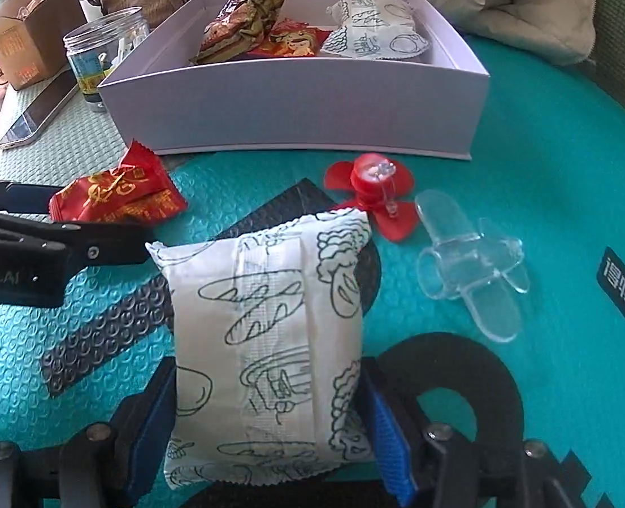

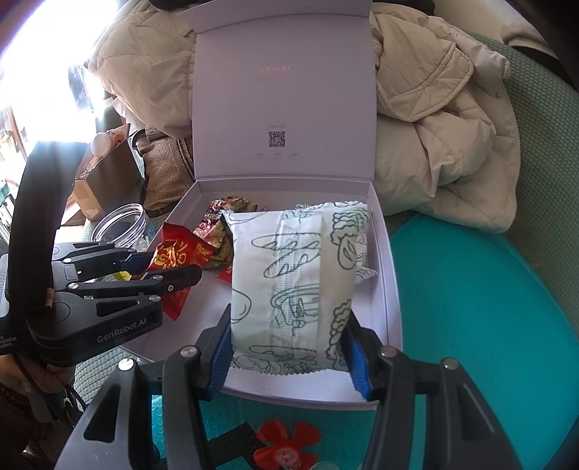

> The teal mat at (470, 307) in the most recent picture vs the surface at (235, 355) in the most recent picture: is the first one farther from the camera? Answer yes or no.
Yes
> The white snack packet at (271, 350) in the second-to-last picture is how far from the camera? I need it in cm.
Measured from the camera, the white snack packet at (271, 350) in the second-to-last picture is 9.3 cm away.
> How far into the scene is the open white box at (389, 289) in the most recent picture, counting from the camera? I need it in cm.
The camera is separated from the open white box at (389, 289) in the most recent picture by 15.3 cm.
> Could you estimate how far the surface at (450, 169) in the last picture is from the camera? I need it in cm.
Along the camera's viewing axis, the surface at (450, 169) in the last picture is 19.2 cm out.
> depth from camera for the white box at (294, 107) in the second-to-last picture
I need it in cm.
Relative to the camera, the white box at (294, 107) in the second-to-last picture sits at a depth of 17.6 cm.
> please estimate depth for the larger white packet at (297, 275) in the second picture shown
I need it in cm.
Measured from the camera, the larger white packet at (297, 275) in the second picture shown is 9.0 cm away.
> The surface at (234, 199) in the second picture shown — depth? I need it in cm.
The depth at the surface at (234, 199) in the second picture shown is 21.4 cm.
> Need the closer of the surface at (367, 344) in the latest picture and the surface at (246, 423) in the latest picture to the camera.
Between the surface at (367, 344) in the latest picture and the surface at (246, 423) in the latest picture, the lens is nearest to the surface at (367, 344) in the latest picture.
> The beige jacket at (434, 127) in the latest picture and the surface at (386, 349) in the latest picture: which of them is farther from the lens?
Of the beige jacket at (434, 127) in the latest picture and the surface at (386, 349) in the latest picture, the more distant from the viewpoint is the beige jacket at (434, 127) in the latest picture.
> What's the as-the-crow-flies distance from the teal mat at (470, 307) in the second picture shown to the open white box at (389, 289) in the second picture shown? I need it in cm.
Between the teal mat at (470, 307) in the second picture shown and the open white box at (389, 289) in the second picture shown, the distance is 13.3 cm.
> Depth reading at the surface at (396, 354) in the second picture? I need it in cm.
In camera coordinates, the surface at (396, 354) in the second picture has a depth of 7.2 cm.
